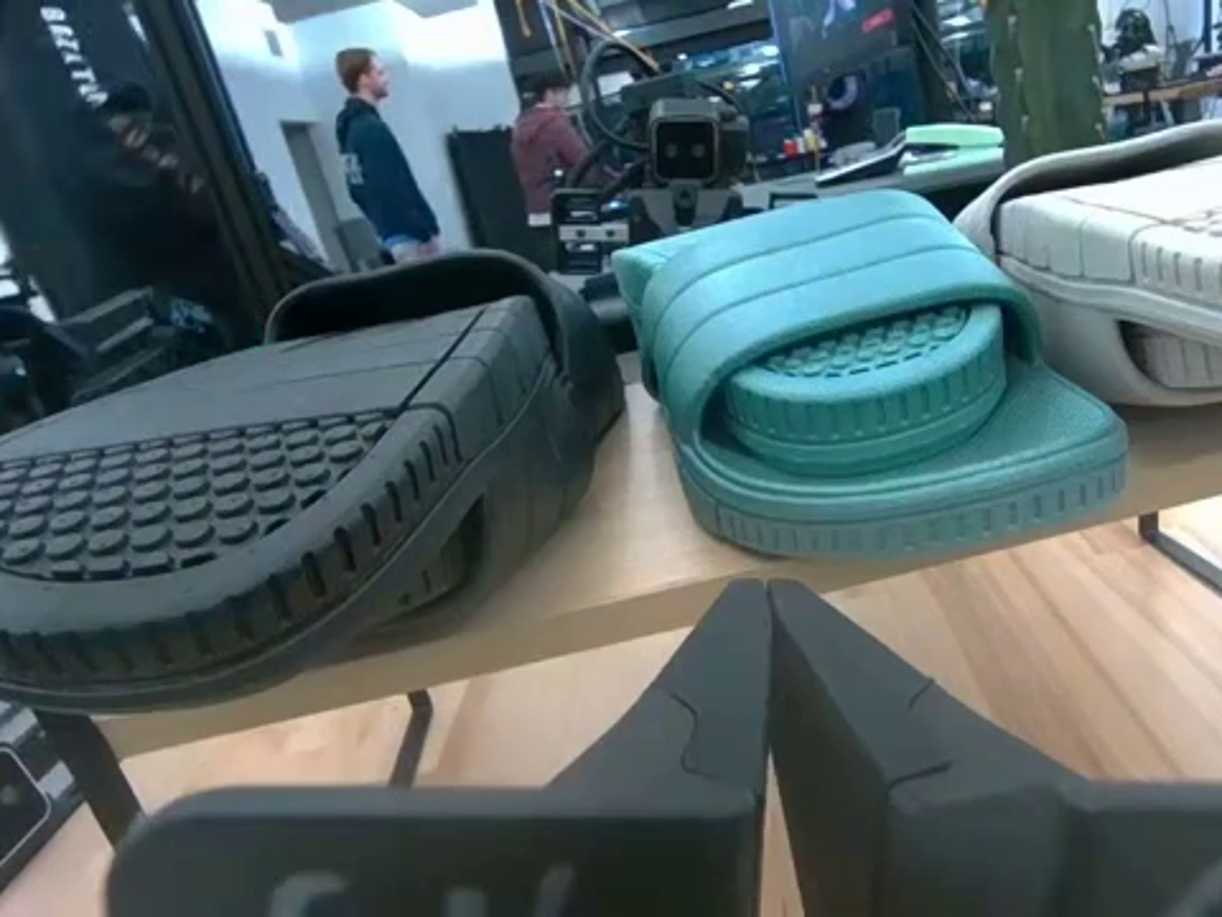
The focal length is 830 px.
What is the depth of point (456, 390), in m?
0.158
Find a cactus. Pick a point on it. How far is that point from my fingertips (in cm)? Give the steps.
Where the fingertips would meet: at (778, 604), depth ~ 10.9 cm
Cactus: at (1062, 105), depth ~ 54.4 cm
Forward = object depth - fingertip depth = 54.4 - 10.9 = 43.5 cm
Right of the fingertips ~ 23.1 cm
Down from the fingertips ~ -25.5 cm
Distance = sqrt(forward**2 + right**2 + down**2) = sqrt(43.5**2 + 23.1**2 + (-25.5)**2) = 55.5 cm
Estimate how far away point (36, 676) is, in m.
0.117
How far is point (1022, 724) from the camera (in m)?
0.340
